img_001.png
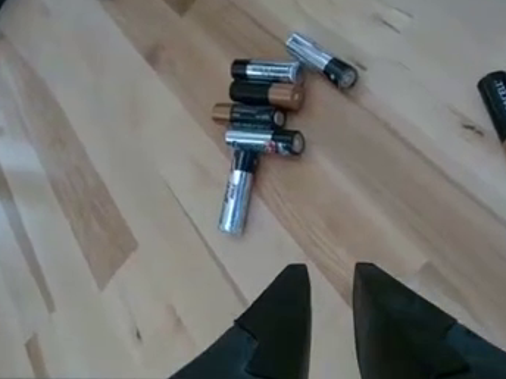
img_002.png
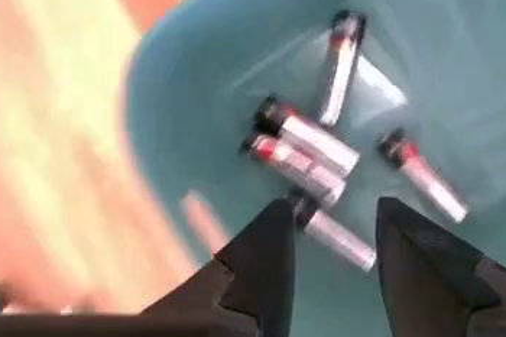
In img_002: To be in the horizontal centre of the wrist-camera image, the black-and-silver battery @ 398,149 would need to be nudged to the left.
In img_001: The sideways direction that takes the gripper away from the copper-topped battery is right.
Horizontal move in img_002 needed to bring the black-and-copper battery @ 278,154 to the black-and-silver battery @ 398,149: right.
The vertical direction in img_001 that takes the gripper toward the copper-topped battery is up.
